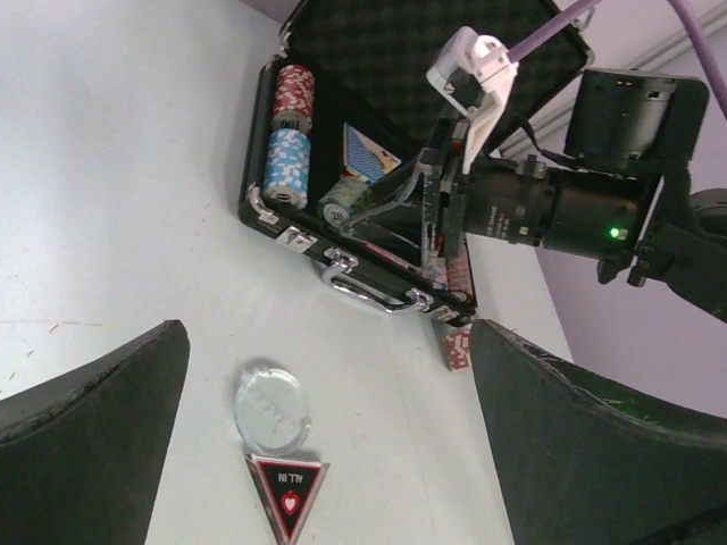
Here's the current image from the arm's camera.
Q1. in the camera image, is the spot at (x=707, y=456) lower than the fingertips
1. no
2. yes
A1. 2. yes

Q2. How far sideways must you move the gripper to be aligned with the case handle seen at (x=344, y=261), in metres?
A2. 0.013 metres to the right

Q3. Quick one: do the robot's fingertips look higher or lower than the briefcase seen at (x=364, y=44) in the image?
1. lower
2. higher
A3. 1. lower

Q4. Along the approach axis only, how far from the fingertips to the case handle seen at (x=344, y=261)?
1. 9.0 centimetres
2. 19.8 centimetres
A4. 2. 19.8 centimetres

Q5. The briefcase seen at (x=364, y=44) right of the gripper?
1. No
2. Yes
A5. 2. Yes

